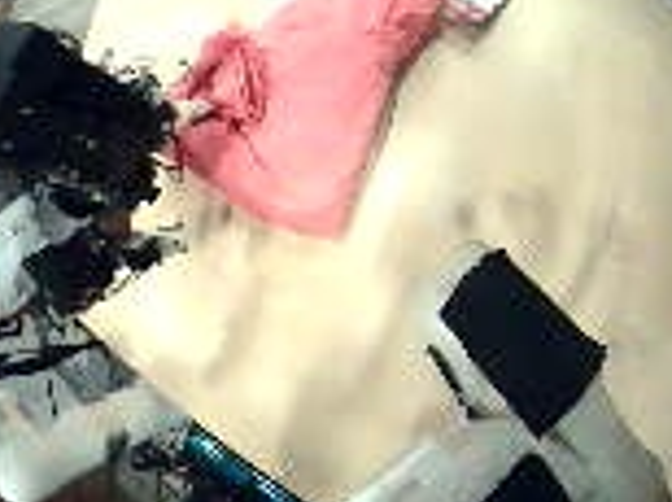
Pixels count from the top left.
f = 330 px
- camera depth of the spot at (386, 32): 28.6 centimeters.
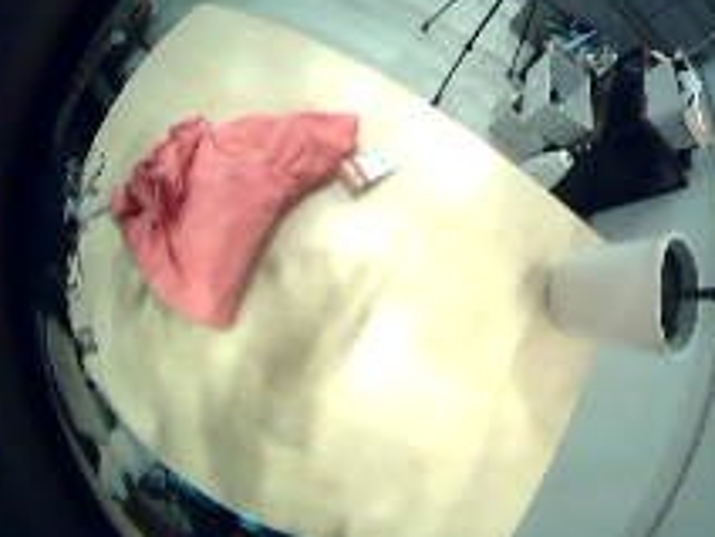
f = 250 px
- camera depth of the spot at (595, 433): 50.9 centimeters.
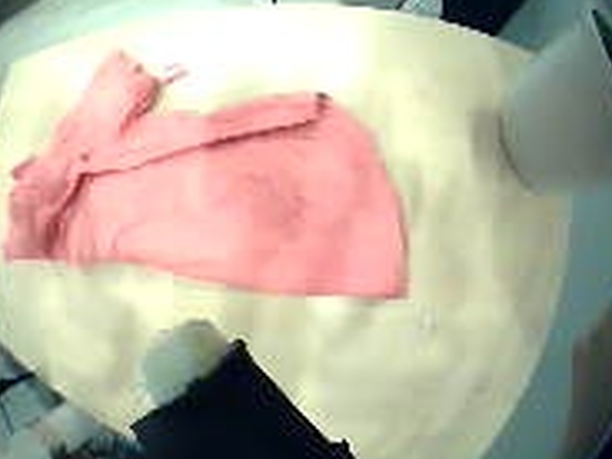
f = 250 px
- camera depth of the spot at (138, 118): 27.0 centimeters.
